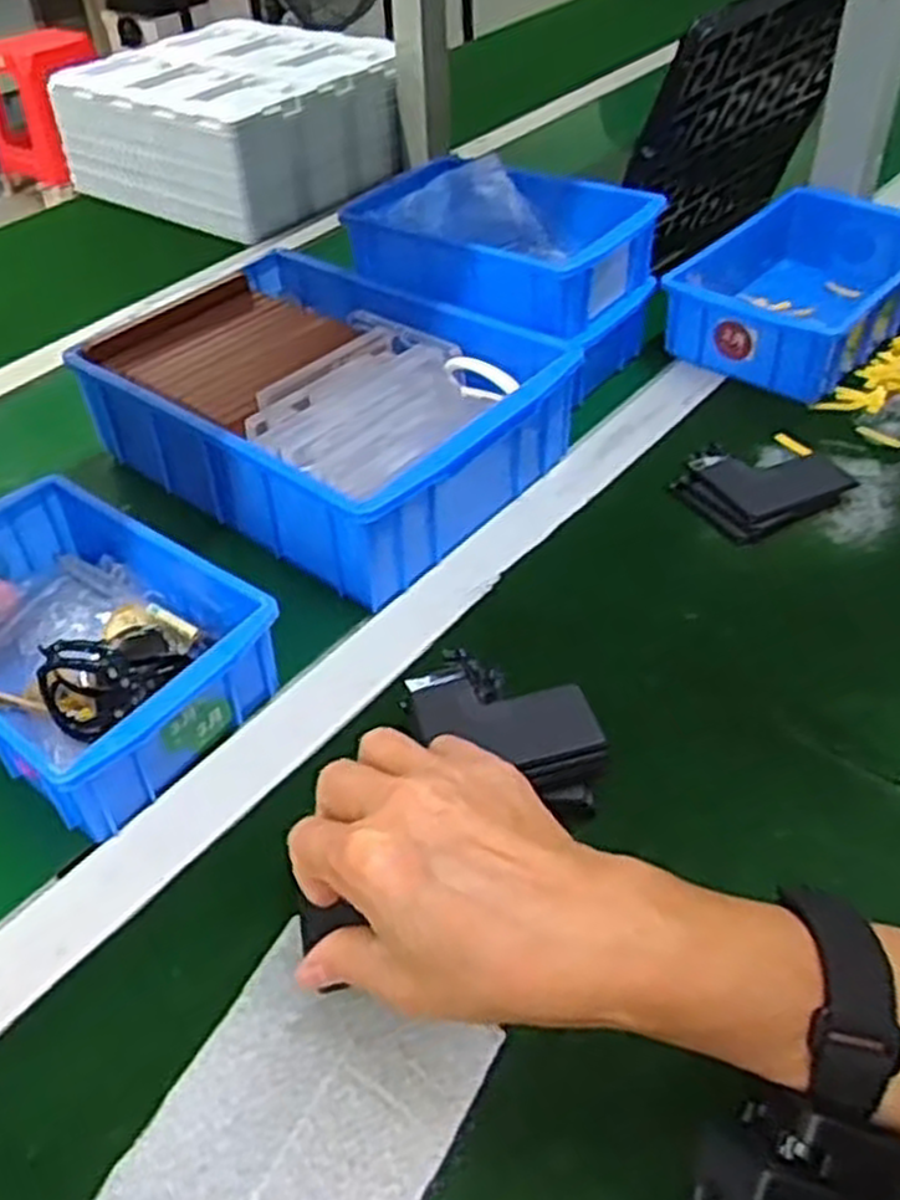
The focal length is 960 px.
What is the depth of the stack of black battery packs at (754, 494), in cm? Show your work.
Edges: (672, 487), (855, 487)
True span ≈ 11.8 cm
Span in the image = 855 - 672 = 183 px
Distance from the camera = focal length * true span / span in the image = 960 * 11.8 / 183 = 61.9 cm
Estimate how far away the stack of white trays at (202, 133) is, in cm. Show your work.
Edges: (71, 183), (395, 83)
True span ≈ 38.9 cm
Span in the image = sqrt((395 - 71)^2 + (183 - 83)^2) = 339 px
Distance from the camera = focal length * true span / span in the image = 960 * 38.9 / 339 = 110.2 cm
